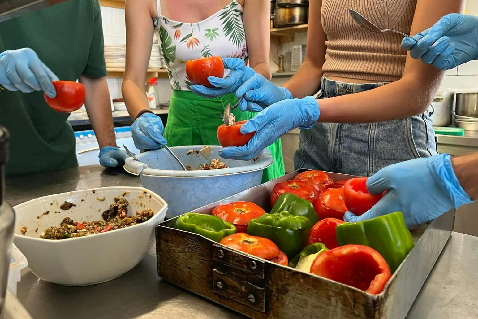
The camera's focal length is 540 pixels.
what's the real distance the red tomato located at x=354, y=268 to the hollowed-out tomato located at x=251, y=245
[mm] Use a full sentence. Taking depth into account, the red tomato located at x=354, y=268 and the hollowed-out tomato located at x=251, y=245 are 122 millimeters apart.
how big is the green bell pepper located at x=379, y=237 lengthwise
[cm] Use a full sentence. From one end to the other, the green bell pepper located at x=379, y=237 is roughly 9.3 centimeters.
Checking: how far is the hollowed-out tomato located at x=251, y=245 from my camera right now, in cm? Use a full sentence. The z-distance from the camera to the hollowed-out tomato located at x=251, y=245 is 65.0 centimeters.
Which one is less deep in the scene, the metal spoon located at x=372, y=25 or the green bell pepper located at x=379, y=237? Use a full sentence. Between the metal spoon located at x=372, y=25 and the green bell pepper located at x=379, y=237, the lens is nearest to the green bell pepper.
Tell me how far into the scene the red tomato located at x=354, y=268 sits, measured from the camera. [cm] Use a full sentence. The distance from the camera to the red tomato located at x=354, y=268 is 61.4 centimeters.
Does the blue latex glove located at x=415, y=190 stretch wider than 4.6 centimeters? Yes
